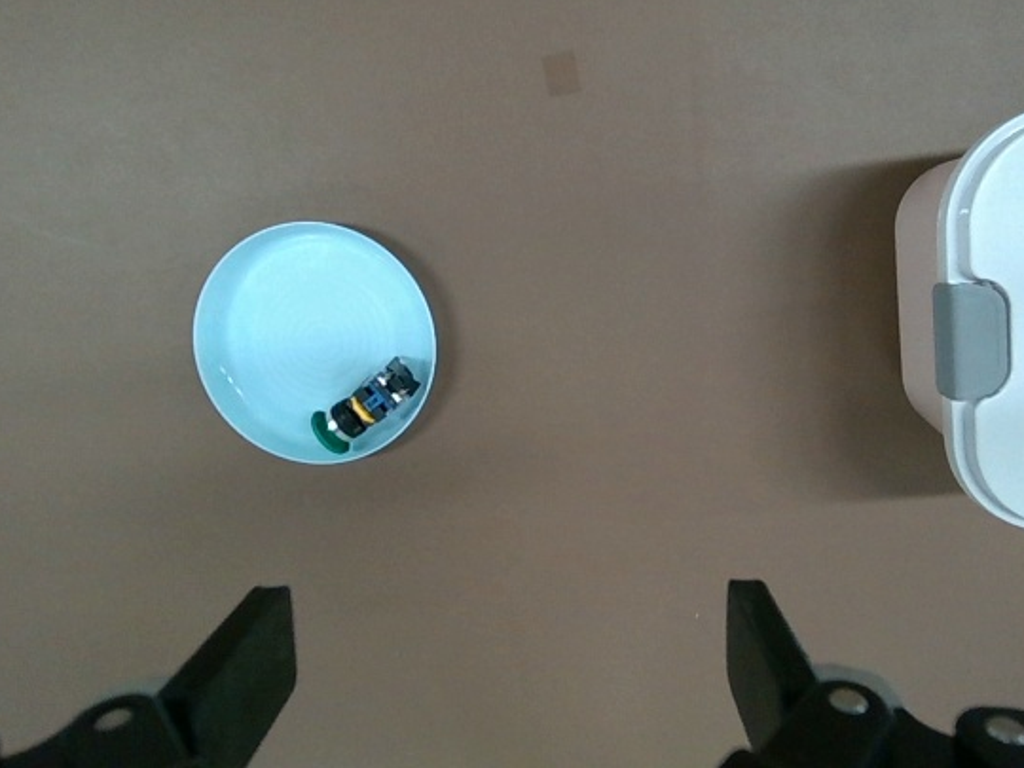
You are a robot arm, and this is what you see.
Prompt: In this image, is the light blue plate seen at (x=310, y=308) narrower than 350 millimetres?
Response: Yes

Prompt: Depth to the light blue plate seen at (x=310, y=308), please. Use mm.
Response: 561 millimetres

